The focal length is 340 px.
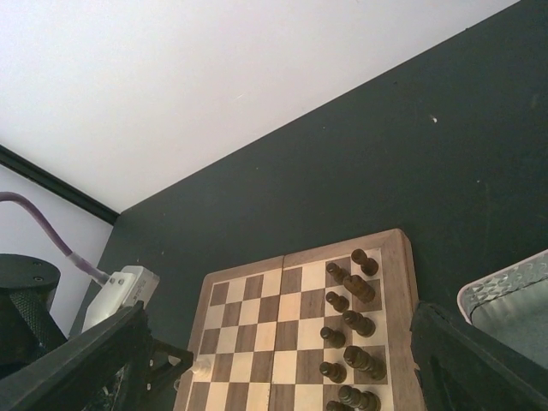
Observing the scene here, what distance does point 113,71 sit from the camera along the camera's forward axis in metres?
0.599

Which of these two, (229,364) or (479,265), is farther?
(229,364)

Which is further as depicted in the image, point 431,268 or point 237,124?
point 237,124

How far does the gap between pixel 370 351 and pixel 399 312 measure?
0.042 metres

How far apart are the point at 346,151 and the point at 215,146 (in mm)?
336

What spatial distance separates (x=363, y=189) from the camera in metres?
0.424

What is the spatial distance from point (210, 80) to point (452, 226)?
46.5 centimetres

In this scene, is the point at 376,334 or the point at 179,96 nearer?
the point at 376,334

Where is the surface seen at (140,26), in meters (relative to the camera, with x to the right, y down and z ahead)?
(-0.208, -0.288, 0.531)

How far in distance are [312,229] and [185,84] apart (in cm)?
37.0

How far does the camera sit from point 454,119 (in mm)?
395

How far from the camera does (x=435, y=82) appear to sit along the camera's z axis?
1.472 feet

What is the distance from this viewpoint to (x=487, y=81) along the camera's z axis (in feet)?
1.301

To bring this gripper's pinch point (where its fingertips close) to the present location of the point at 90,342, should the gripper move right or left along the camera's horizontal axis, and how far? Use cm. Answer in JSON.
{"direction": "left", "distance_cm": 4.0}

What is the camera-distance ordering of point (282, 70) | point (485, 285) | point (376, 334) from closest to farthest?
1. point (485, 285)
2. point (376, 334)
3. point (282, 70)

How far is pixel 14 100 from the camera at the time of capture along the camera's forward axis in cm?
66.9

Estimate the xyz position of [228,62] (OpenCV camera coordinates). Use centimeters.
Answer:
(-7.2, -24.6, 56.8)

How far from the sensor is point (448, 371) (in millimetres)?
77

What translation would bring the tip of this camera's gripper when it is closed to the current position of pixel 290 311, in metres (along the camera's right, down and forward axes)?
(0.019, 0.080, 0.266)

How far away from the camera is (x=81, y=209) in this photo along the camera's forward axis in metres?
0.904

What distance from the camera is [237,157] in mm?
677

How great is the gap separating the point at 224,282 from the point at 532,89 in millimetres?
423

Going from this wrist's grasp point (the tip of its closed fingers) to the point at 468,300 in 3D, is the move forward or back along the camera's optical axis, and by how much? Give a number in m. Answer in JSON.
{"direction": "forward", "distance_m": 0.165}

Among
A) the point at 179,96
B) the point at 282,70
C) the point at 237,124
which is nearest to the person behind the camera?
the point at 282,70

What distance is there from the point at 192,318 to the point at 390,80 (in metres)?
0.468

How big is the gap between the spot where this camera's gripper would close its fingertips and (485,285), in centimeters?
22.4

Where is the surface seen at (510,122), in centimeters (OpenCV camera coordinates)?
(25.3, -8.8, 34.8)
